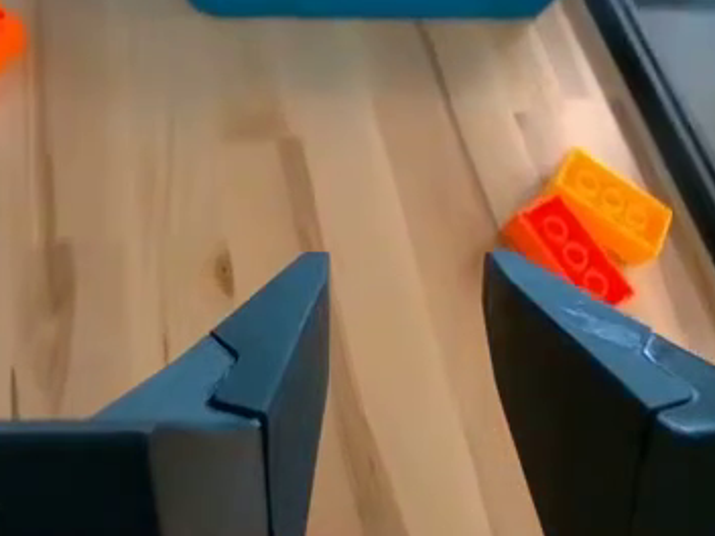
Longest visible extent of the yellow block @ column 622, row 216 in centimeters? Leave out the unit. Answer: 6.5
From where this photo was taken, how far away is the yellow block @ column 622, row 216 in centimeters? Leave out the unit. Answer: 35.1
